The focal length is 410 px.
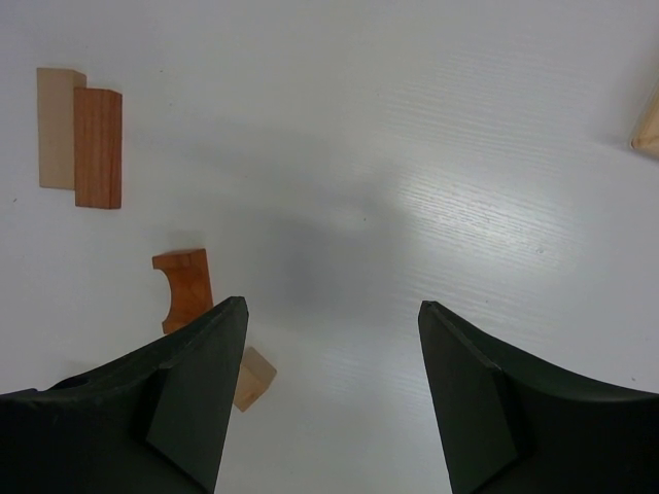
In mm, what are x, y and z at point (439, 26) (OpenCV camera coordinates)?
(71, -158, 281)

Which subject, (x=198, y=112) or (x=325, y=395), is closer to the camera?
(x=198, y=112)

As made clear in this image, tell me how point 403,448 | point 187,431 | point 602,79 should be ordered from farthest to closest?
1. point 403,448
2. point 602,79
3. point 187,431

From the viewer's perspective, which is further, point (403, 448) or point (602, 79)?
point (403, 448)

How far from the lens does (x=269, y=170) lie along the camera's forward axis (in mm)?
306

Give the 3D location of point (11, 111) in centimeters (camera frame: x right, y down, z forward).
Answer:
(-26.0, -11.2, 32.0)

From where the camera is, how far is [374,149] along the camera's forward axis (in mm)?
296

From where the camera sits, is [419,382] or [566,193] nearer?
[566,193]

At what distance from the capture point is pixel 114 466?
0.062 metres

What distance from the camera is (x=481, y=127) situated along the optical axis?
0.287m

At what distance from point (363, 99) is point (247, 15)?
105 millimetres

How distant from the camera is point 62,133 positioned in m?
0.304

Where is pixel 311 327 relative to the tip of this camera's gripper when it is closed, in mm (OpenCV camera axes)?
(-17, 38, 171)

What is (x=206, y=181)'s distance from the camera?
0.312 m

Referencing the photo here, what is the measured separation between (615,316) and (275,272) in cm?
25.6

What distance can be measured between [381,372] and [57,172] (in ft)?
0.969

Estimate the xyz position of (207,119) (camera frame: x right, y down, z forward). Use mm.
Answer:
(-98, -100, 306)

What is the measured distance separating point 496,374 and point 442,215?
0.229 m

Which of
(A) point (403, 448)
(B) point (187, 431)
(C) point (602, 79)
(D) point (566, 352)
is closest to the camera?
(B) point (187, 431)

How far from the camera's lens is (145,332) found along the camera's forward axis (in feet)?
1.097

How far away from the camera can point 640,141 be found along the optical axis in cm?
27.3

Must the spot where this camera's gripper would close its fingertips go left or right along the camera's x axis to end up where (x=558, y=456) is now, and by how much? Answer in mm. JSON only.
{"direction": "right", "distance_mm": 35}

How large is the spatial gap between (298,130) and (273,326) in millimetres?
153

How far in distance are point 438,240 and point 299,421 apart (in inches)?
7.26

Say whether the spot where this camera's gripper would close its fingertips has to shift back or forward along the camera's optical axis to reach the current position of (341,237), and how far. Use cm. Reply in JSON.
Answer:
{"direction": "forward", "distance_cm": 15.9}

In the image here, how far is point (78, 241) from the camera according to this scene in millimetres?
329

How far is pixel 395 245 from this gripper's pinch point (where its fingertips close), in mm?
164
